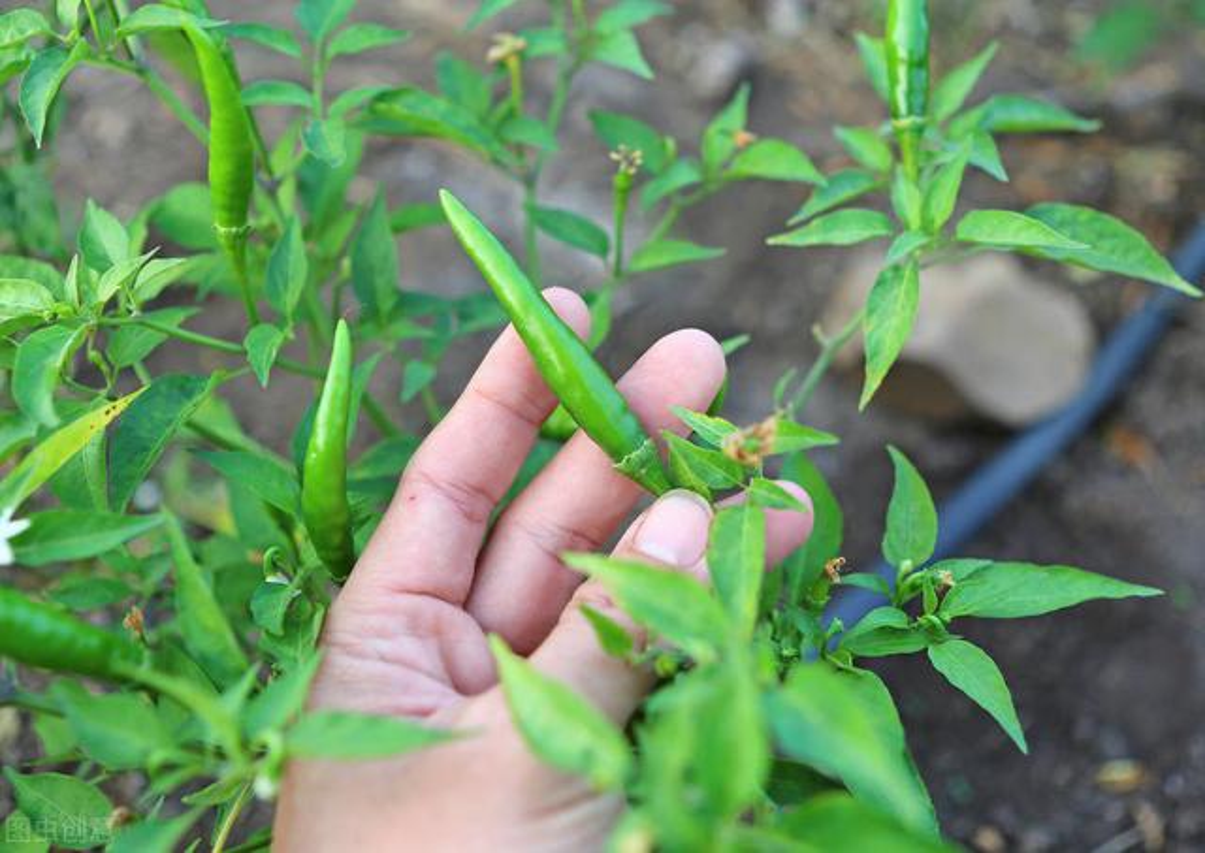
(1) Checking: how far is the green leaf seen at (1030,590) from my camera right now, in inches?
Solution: Approximately 15.5in
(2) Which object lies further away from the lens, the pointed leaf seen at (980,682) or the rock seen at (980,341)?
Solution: The rock
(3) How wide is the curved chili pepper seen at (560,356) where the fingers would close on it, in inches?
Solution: Approximately 0.5in
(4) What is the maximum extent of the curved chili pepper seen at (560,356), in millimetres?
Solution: Approximately 88mm
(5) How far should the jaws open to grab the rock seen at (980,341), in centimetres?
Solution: Approximately 6.6cm
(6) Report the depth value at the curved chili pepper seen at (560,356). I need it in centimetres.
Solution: Approximately 43.3cm
